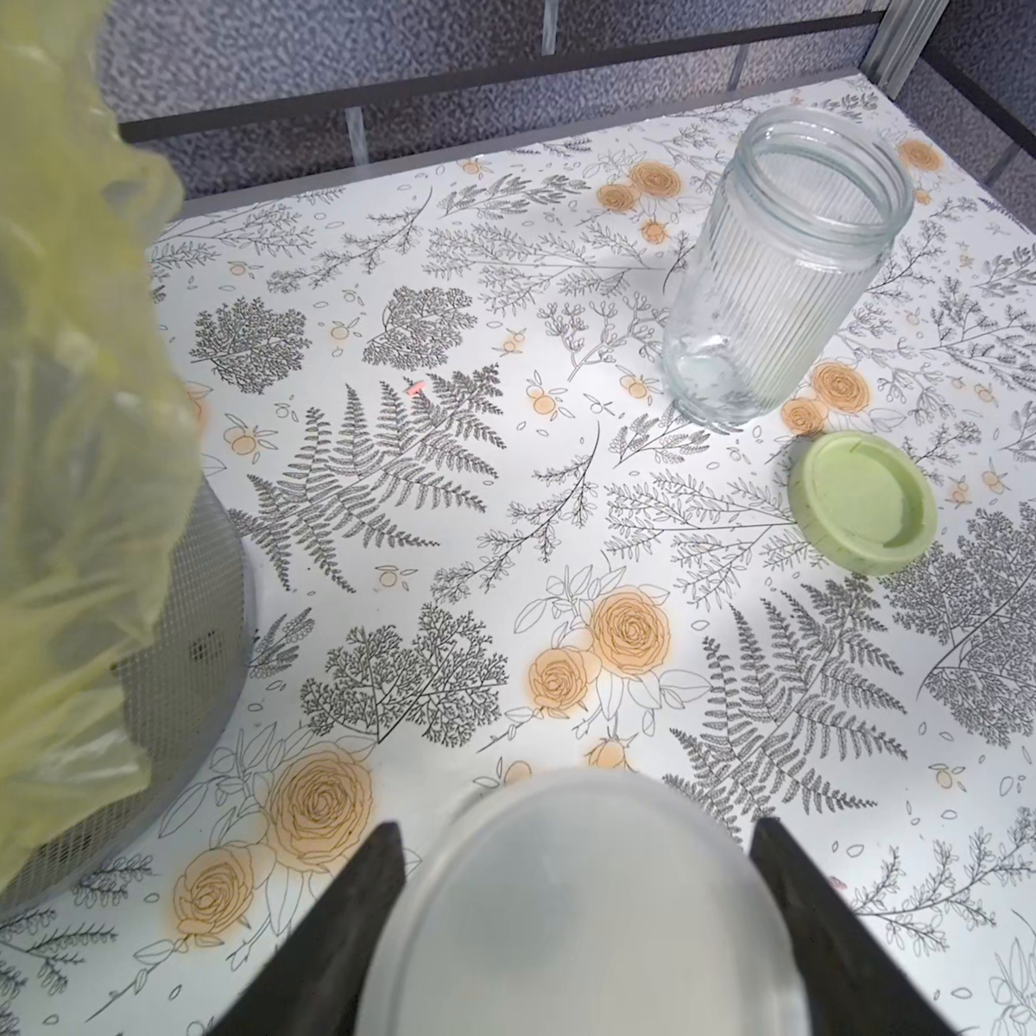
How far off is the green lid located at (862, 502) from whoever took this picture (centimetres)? About 32.9 cm.
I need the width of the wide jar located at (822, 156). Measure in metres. About 0.074 m.
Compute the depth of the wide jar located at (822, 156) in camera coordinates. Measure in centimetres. About 26.6 cm.
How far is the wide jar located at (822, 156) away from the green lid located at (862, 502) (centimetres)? About 16.7 cm.
